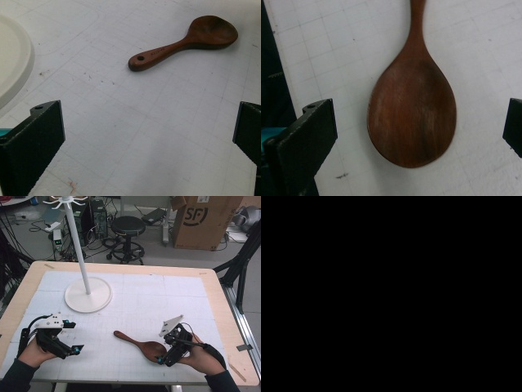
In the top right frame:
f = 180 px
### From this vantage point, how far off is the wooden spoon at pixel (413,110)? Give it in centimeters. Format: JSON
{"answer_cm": 14.8}

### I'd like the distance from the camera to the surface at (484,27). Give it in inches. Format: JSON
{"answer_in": 6.8}

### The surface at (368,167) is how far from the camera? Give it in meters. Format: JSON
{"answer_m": 0.153}

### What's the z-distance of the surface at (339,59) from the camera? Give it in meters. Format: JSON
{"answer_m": 0.174}

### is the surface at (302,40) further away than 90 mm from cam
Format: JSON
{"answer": true}

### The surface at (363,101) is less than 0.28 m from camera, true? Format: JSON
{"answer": true}

